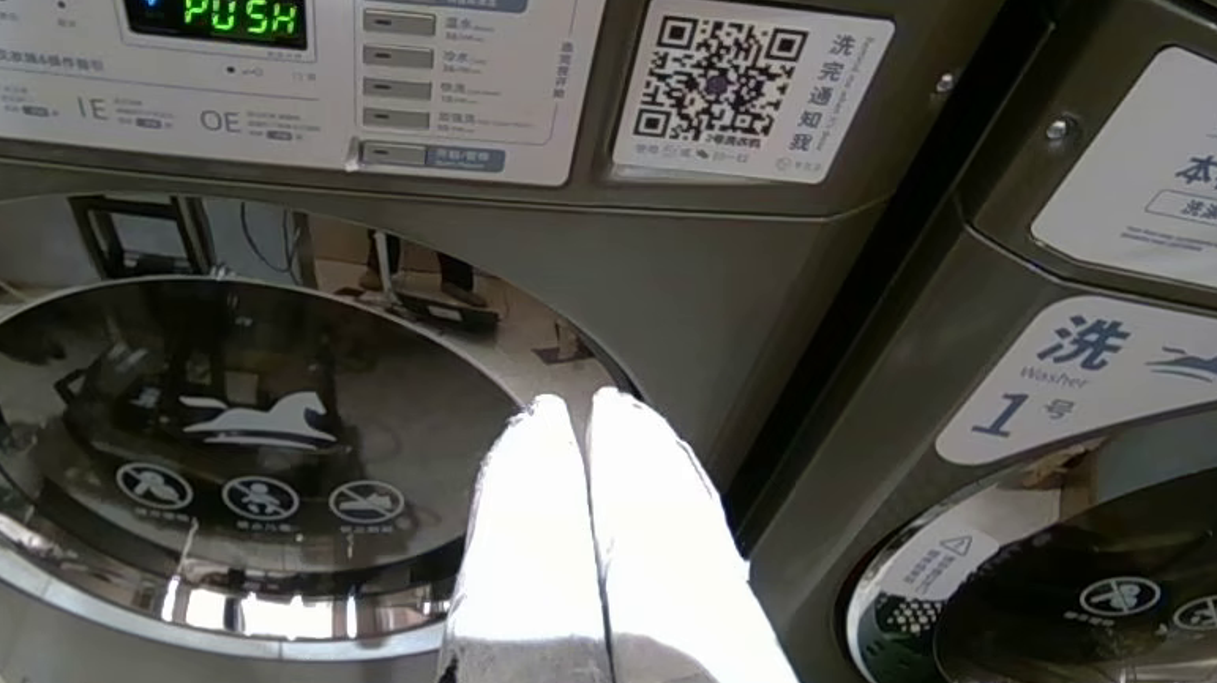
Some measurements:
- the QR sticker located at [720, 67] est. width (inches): 2.4
